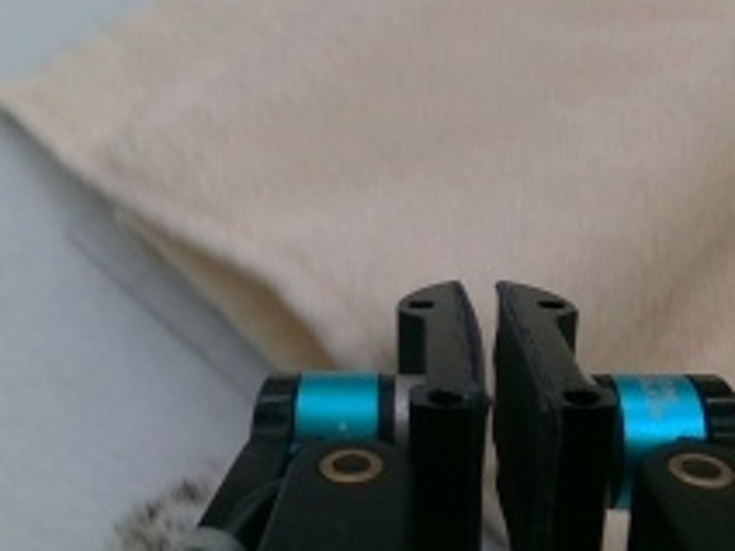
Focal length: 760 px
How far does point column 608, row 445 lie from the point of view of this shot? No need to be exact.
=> 8 centimeters
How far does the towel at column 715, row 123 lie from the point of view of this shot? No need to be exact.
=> 17 centimeters
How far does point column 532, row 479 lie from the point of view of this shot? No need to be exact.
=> 8 centimeters
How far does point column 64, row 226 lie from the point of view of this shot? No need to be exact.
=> 18 centimeters
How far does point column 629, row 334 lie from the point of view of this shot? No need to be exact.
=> 15 centimeters
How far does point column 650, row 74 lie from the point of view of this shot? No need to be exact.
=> 19 centimeters
